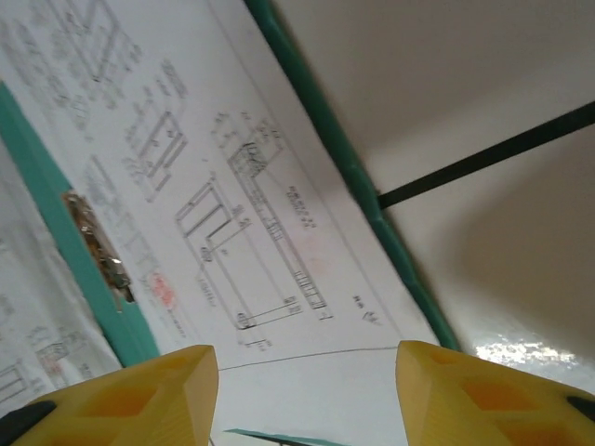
Report the depth value at pixel (324, 48).
10.2 centimetres.
If I'm looking through this camera, how far away is pixel (221, 88)?
13.1 centimetres.
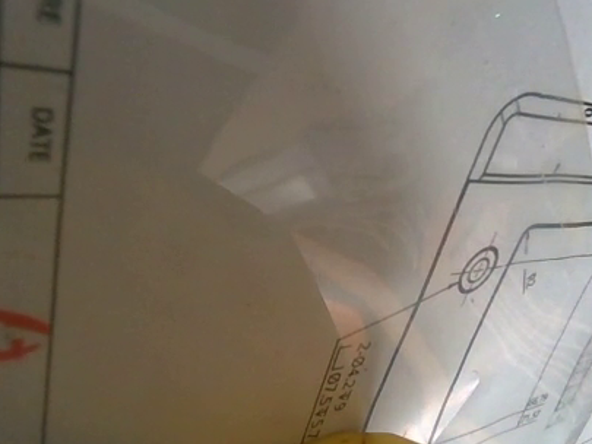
Report the depth value at pixel (260, 86).
5.2 centimetres.
If I'm looking through this camera, how far away is pixel (361, 400)?
8.6 centimetres.
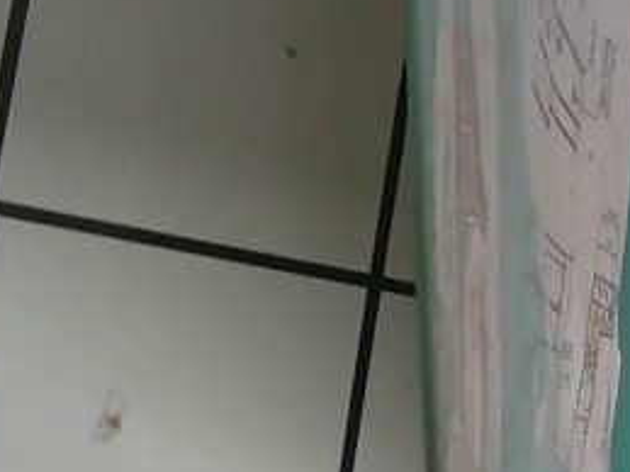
Report the depth value at pixel (169, 86).
25.9 centimetres.
If I'm looking through this camera, how far away is pixel (30, 120)?
25.1 centimetres.
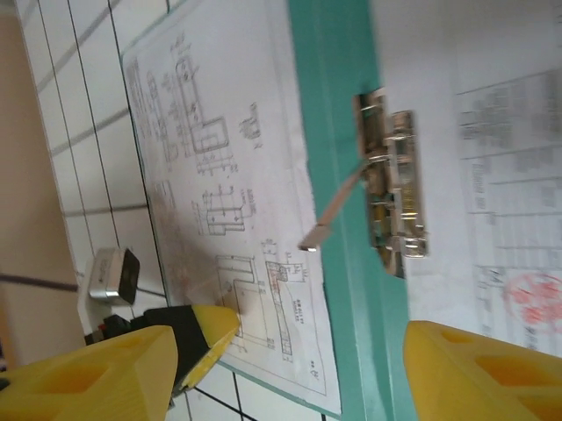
Report the depth value at pixel (254, 162).
24.1 centimetres.
If I'm looking through this camera, how far away is pixel (407, 234)?
17.7 centimetres.
